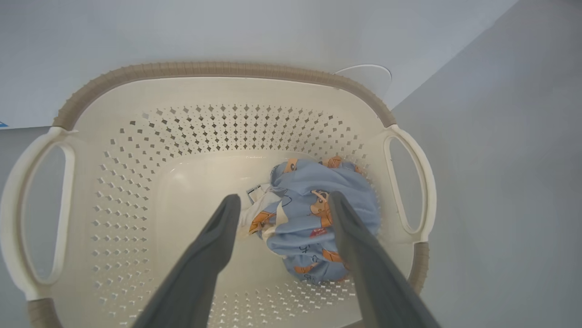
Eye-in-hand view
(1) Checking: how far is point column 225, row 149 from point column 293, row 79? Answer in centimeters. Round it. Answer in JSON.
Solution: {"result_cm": 13}
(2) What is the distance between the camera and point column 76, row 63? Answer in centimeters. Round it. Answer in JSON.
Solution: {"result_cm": 16}
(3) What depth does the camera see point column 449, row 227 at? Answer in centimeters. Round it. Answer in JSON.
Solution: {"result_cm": 36}
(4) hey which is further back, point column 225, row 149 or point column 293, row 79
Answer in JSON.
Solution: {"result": "point column 225, row 149"}
